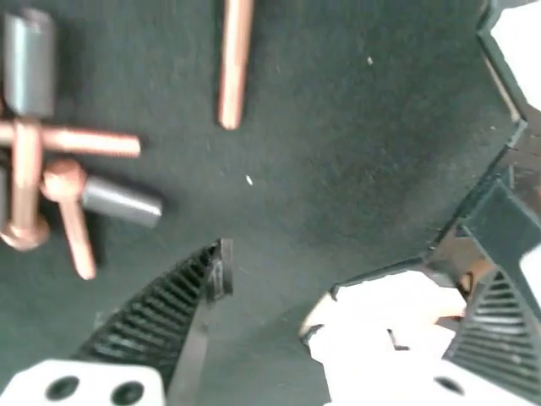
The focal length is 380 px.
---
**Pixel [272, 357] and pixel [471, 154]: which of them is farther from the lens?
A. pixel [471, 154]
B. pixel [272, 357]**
B

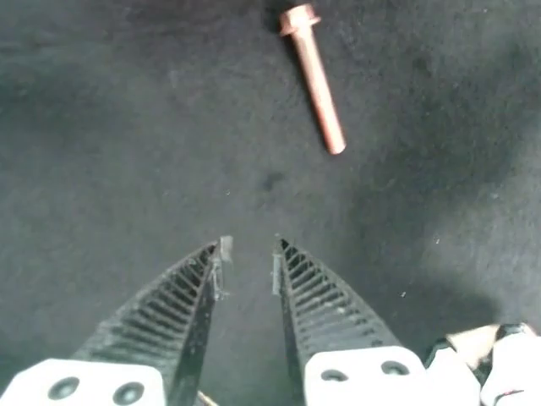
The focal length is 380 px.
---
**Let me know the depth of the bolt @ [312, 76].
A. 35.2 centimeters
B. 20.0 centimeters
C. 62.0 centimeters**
B

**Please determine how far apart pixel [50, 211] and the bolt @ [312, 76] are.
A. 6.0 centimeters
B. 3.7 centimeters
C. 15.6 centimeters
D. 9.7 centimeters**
C

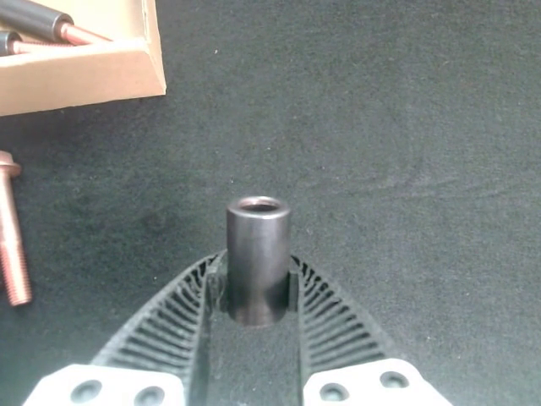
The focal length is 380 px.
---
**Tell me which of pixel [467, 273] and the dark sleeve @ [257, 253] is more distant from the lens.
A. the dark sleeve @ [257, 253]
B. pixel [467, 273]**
B

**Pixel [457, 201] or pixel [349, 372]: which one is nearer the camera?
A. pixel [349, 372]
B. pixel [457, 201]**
A

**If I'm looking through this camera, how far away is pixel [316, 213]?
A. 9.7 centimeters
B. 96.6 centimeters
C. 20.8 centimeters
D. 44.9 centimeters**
C

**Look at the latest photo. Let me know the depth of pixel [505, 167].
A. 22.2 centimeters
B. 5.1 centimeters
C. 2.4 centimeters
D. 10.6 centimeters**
A

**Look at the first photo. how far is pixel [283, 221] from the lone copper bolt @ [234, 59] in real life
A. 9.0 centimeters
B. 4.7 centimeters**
A

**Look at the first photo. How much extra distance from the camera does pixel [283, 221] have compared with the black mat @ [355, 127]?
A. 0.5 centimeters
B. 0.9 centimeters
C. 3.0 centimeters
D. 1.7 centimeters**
C

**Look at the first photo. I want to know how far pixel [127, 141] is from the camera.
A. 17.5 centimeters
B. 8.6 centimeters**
A

